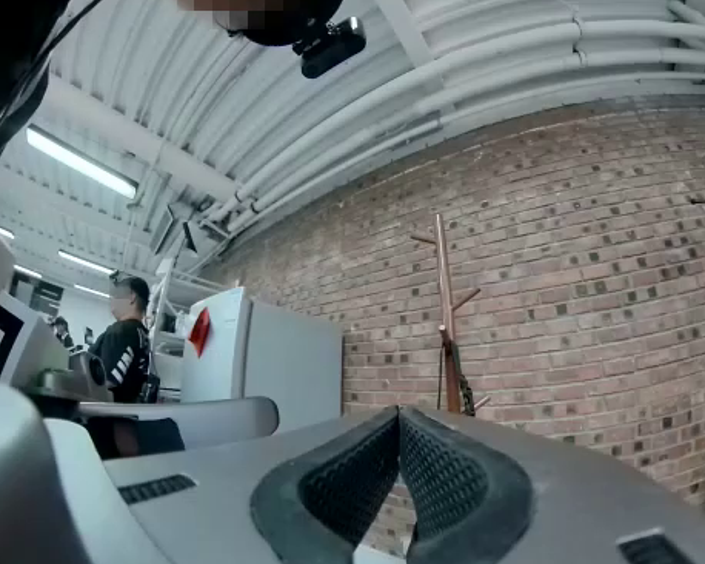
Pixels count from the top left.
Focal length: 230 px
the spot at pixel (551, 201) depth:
28.9 in
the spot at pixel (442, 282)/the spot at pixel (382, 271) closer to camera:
the spot at pixel (442, 282)
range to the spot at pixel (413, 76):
35.6 in
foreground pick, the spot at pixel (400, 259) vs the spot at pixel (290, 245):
the spot at pixel (400, 259)
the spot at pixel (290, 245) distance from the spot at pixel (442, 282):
58.1 in
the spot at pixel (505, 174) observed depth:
35.8 in
